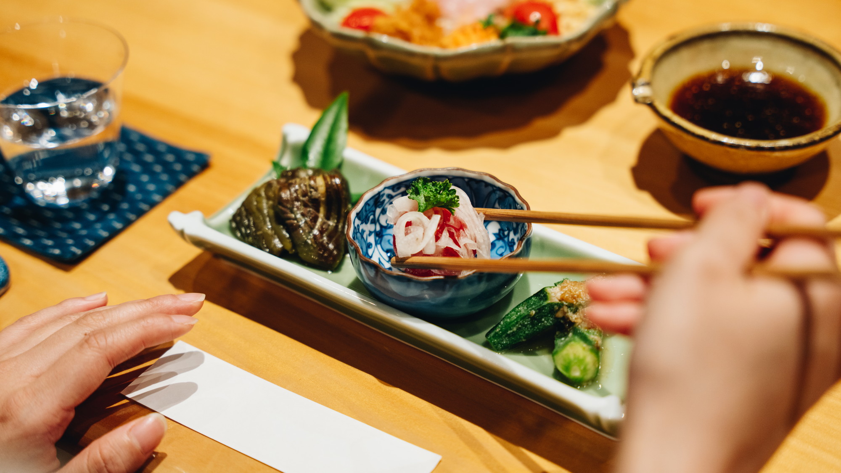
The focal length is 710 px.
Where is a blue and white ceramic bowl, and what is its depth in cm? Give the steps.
Location: (435, 287)
Endpoints: (350, 255), (529, 240)
Size in pixels = sqrt((529 - 350)^2 + (255 - 240)^2) = 180 px
Physical size: about 7.9 cm
Depth = focal length * physical size / size in pixels = 710 * 7.9 / 180 = 31.2 cm
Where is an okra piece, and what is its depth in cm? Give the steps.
Location: (540, 315)
Endpoints: (487, 342), (585, 291)
Size in pixels = sqrt((585 - 487)^2 + (342 - 291)^2) = 110 px
Physical size: about 4.8 cm
Depth = focal length * physical size / size in pixels = 710 * 4.8 / 110 = 31.0 cm
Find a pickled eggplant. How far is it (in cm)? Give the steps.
Location: (297, 216)
Endpoints: (231, 219), (346, 215)
Size in pixels = sqrt((346 - 231)^2 + (219 - 215)^2) = 115 px
Physical size: about 5.8 cm
Depth = focal length * physical size / size in pixels = 710 * 5.8 / 115 = 35.8 cm
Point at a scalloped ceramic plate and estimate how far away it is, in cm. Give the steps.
Location: (424, 333)
Endpoints: (172, 212), (623, 387)
Size in pixels = sqrt((623 - 172)^2 + (387 - 212)^2) = 484 px
Physical size: about 21.7 cm
Depth = focal length * physical size / size in pixels = 710 * 21.7 / 484 = 31.8 cm
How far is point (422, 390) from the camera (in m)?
0.31
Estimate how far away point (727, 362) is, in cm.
20.1
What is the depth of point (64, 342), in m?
0.30
